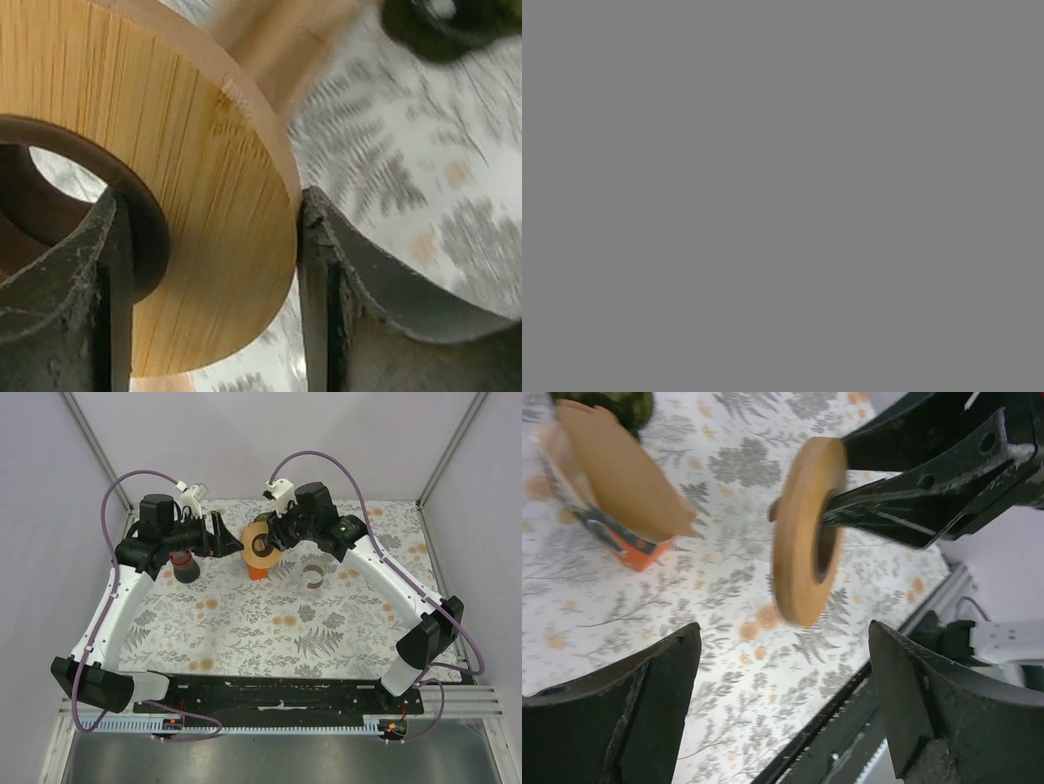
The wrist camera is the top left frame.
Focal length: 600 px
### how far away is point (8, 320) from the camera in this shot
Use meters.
0.073 m

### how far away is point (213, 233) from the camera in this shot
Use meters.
0.132 m

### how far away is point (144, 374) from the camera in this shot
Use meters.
0.173 m

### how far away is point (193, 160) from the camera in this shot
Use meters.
0.120 m

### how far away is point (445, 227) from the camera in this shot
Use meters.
0.431 m

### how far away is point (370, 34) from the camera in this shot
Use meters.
0.434 m

